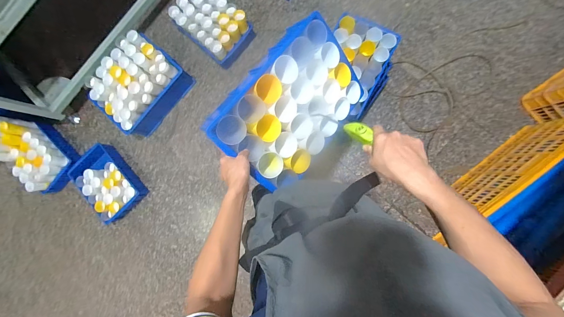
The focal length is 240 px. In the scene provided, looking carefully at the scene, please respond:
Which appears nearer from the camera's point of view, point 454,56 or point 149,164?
point 454,56

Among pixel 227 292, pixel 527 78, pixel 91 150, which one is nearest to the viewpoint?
pixel 227 292

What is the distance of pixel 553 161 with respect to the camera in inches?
32.82

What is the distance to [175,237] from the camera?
53.75 inches

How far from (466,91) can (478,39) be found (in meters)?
0.261

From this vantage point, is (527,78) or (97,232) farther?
(97,232)

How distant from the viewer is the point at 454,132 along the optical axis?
1.199 meters

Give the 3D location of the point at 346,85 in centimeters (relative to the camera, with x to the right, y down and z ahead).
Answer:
(17.8, -20.3, 66.9)

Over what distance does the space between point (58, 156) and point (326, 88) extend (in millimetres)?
1483

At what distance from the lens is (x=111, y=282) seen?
1350 millimetres

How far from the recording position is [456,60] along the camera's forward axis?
1.218 metres

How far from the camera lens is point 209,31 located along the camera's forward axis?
1243 millimetres

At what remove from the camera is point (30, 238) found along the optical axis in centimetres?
143.4

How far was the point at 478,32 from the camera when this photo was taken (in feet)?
3.900

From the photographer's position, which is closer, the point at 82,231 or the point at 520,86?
the point at 520,86

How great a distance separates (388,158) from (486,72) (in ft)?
4.033

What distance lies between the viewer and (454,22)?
1.224m

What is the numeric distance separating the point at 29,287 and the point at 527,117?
2.757 m

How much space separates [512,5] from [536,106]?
515 millimetres

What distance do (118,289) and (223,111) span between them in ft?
4.637

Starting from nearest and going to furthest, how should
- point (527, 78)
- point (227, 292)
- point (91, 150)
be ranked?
1. point (227, 292)
2. point (527, 78)
3. point (91, 150)

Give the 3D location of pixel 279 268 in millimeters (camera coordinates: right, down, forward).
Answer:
(-2, 115, 253)

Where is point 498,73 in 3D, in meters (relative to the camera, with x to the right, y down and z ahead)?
(1.056, -0.413, 1.179)
